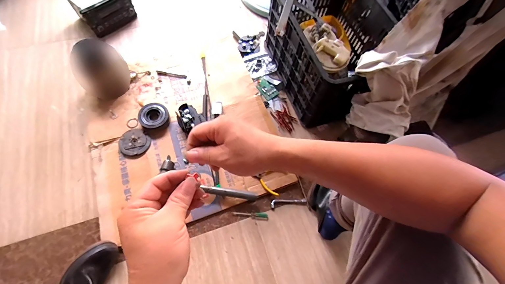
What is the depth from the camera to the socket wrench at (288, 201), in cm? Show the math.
Opposite edges: (270, 206), (305, 199)
True span parallel to the image plane ≈ 12.0 cm
Apparent span = √((305 - 270)² + (206 - 199)²) = 36 px
Focal length ≈ 230 px
Distance from the camera = focal length · true span / apparent span = 230 · 12.0 / 36 = 76.7 cm
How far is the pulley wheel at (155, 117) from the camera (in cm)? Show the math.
Opposite edges: (137, 116), (169, 116)
True span parallel to the image plane ≈ 11.6 cm
Apparent span = 169 - 137 = 32 px
Distance from the camera = focal length · true span / apparent span = 230 · 11.6 / 32 = 83.4 cm
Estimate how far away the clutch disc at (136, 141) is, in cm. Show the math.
Opposite edges: (118, 142), (151, 142)
True span parallel to the image plane ≈ 11.4 cm
Apparent span = 151 - 118 = 33 px
Distance from the camera = focal length · true span / apparent span = 230 · 11.4 / 33 = 79.5 cm
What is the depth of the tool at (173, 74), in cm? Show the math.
Opposite edges: (156, 72), (187, 77)
True span parallel to the image plane ≈ 12.7 cm
Apparent span = √((187 - 156)² + (77 - 72)²) = 31 px
Distance from the camera = focal length · true span / apparent span = 230 · 12.7 / 31 = 94.2 cm
